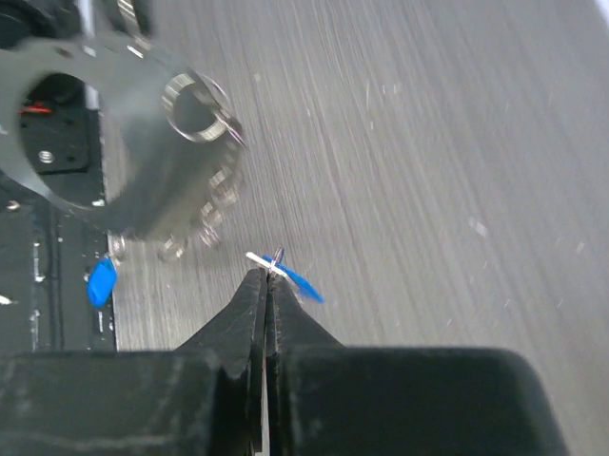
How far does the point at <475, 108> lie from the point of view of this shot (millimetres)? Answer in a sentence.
The point at <475, 108> is at a depth of 514 mm.
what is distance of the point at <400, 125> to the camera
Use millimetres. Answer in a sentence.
The estimated depth of the point at <400, 125> from the camera is 478 mm.
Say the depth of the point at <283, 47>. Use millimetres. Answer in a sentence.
From the look of it, the point at <283, 47> is 479 mm from the camera.
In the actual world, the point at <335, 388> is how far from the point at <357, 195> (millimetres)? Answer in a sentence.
The distance separating the point at <335, 388> and the point at <357, 195> is roughly 404 mm.
